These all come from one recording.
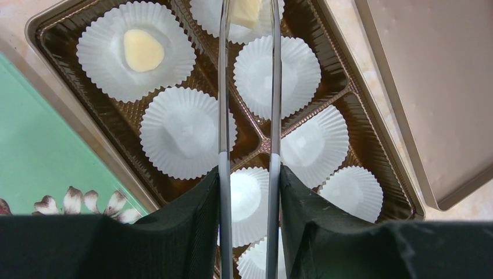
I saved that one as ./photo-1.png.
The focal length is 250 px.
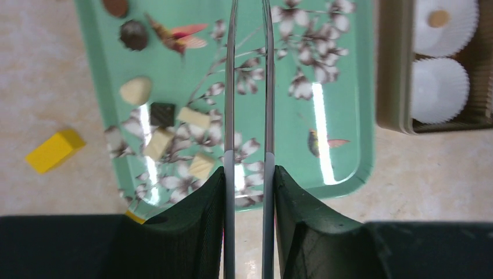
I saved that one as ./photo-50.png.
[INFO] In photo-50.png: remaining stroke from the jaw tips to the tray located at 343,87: 16cm.
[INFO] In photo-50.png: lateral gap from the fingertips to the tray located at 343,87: 11cm right.
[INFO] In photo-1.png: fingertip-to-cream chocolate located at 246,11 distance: 15cm.
